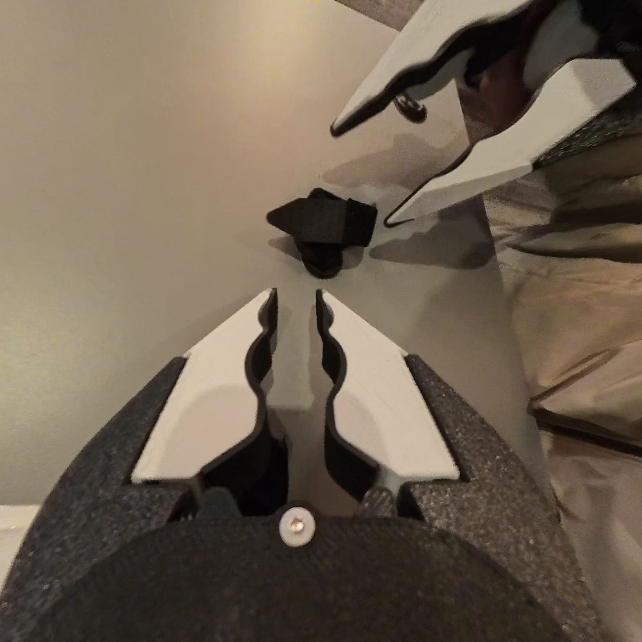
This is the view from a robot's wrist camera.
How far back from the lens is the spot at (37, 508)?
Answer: 101 millimeters
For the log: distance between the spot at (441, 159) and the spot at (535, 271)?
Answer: 114 millimeters
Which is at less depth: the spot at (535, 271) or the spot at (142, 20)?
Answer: the spot at (142, 20)
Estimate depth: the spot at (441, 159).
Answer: 260 millimeters
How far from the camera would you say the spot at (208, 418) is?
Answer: 73 millimeters
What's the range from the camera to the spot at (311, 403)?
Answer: 159 millimeters
